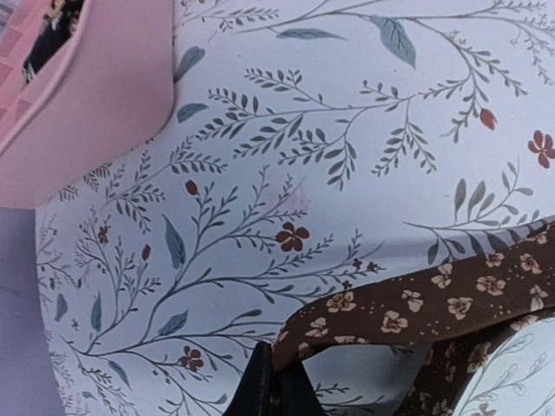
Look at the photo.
Of pixel [204, 217] and pixel [355, 229], the one with the larger depth is pixel [204, 217].
Measured in 3D, the distance from pixel [343, 73] to pixel [183, 378] is nineteen centimetres.
Looking through the camera, pixel [183, 378] is about fifteen centimetres away.
Pixel [343, 73] sits fourteen centimetres from the camera.
The picture puts pixel [272, 191] at a depth of fourteen centimetres.
The camera is separated from pixel [290, 155] by fourteen centimetres.
Pixel [289, 304] appears at a camera distance of thirteen centimetres.
The actual distance between pixel [289, 304] and pixel [290, 155] is close to seven centimetres.
